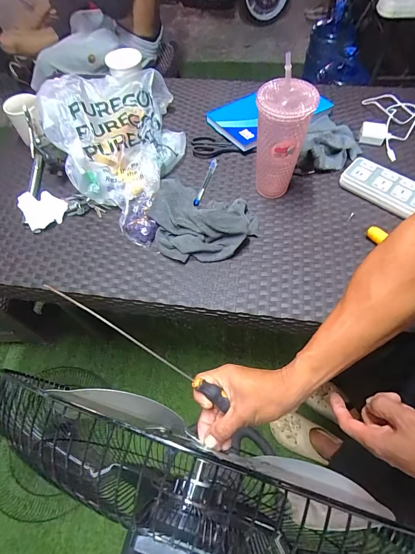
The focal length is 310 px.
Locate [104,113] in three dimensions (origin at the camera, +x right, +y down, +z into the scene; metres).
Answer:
(-0.233, -0.369, 0.707)

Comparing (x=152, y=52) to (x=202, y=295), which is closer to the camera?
(x=202, y=295)

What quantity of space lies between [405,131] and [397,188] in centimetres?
24.0

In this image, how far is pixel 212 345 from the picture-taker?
4.087ft

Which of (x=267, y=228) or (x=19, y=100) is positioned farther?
(x=19, y=100)

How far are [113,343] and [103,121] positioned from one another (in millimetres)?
846

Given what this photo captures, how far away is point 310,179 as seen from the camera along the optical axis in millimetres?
698

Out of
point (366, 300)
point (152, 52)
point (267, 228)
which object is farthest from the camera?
point (152, 52)

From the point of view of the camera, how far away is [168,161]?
699mm

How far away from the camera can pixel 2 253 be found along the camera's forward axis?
2.096 ft

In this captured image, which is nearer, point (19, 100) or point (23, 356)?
point (19, 100)

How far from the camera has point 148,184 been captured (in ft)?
2.13

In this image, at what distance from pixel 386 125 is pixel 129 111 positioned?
0.61m

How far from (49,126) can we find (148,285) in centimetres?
41.1

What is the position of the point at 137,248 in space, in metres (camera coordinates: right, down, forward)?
(-0.142, -0.057, 0.630)

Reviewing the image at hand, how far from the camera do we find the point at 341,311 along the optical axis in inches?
13.80

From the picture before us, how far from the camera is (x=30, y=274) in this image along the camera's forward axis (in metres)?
0.61

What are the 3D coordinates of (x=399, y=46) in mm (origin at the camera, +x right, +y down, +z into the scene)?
(796, -952, 1291)

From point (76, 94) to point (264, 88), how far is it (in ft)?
1.40

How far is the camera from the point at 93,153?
0.67 metres

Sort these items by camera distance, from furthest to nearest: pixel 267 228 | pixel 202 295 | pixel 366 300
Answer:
1. pixel 267 228
2. pixel 202 295
3. pixel 366 300

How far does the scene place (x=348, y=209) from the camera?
660mm

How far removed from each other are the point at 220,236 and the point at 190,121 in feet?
1.36
